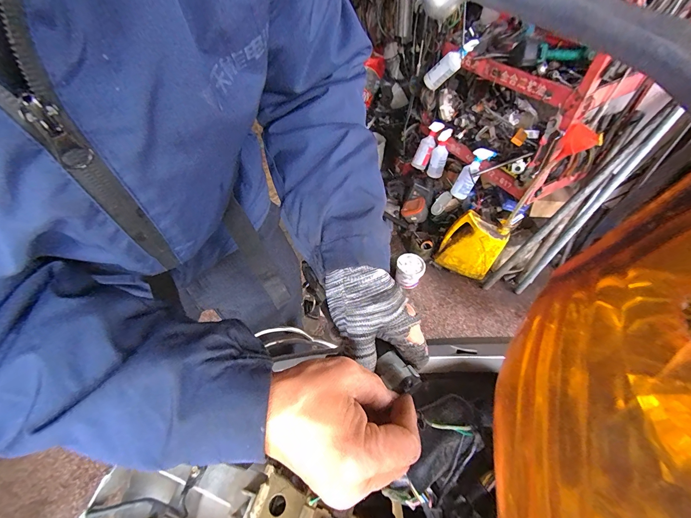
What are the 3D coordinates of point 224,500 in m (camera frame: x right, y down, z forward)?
(-0.156, 0.311, 0.397)

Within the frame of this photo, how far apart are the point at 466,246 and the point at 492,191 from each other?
1.096ft

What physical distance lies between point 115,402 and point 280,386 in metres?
0.094

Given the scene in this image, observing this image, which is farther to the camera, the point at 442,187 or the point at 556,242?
the point at 442,187

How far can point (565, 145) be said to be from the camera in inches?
37.47

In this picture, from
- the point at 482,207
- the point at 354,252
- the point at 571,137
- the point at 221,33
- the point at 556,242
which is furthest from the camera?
the point at 482,207

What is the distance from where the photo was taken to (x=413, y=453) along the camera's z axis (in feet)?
0.634

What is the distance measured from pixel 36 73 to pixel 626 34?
0.191 metres

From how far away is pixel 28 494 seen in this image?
891 millimetres

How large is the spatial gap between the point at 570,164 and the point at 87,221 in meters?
1.362

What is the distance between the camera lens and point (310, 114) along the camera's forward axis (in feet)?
0.946

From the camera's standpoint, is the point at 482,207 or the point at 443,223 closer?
the point at 482,207

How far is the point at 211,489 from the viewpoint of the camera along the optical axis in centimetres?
40.8

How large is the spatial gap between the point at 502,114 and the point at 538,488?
60.47 inches

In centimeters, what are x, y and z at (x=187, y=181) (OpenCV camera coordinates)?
(-8.8, -4.3, 17.3)

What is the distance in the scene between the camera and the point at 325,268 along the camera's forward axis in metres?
0.266

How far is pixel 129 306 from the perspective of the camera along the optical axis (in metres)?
0.227

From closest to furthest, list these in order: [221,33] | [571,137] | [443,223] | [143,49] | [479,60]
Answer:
[143,49] → [221,33] → [571,137] → [479,60] → [443,223]

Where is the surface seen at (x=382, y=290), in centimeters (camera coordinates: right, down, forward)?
(3.1, 2.6, 25.7)

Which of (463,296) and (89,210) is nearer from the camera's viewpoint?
(89,210)

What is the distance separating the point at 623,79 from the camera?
876 mm

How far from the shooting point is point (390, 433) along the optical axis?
193mm

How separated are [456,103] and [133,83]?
4.965 ft
